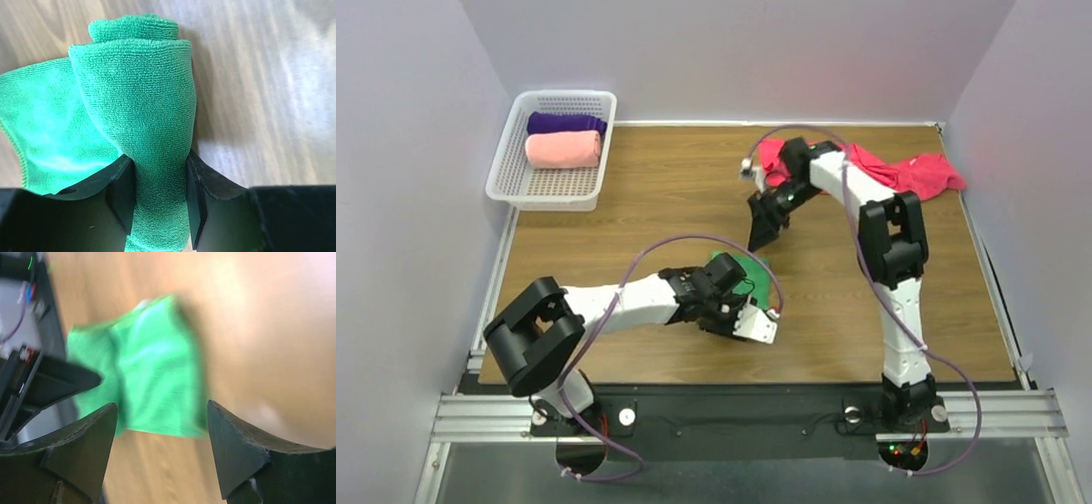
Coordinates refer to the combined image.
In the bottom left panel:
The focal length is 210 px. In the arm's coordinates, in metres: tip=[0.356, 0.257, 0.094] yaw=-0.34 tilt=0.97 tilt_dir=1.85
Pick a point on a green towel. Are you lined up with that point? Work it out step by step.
Green towel: at (142, 368)
Where the gripper would land if lowered straight down: (208, 392)
Gap right in the picture ≈ -0.080 m
Gap up in the picture ≈ 0.019 m
Picture right, in the arm's axes = (cos(yaw), sin(yaw)) = (cos(-0.34), sin(-0.34)) = (0.943, -0.333)
Picture up, in the arm's axes = (-sin(yaw), cos(yaw)) = (0.333, 0.943)
Move = gap right × picture right + gap up × picture up = -0.080 × (0.943, -0.333) + 0.019 × (0.333, 0.943) = (-0.069, 0.045) m
New position = tip + move = (0.356, 0.257) + (-0.069, 0.045) = (0.287, 0.302) m
Distance to move = √((-0.069)² + 0.045²) = 0.082 m
Lined up (within 0.02 m)? 0.082 ≥ 0.02, so no
